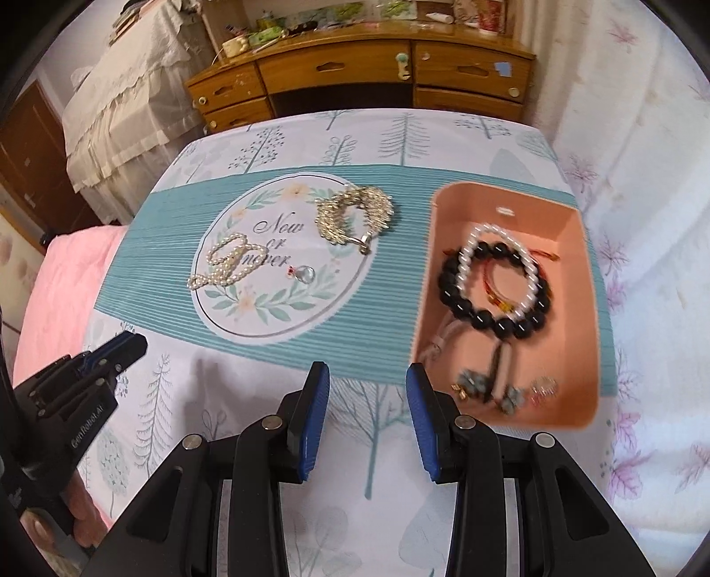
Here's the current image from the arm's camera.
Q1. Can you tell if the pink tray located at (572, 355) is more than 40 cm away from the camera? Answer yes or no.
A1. no

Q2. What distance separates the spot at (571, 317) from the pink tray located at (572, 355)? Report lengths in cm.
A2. About 3.2 cm apart.

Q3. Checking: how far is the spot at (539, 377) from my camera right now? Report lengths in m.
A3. Roughly 0.171 m.

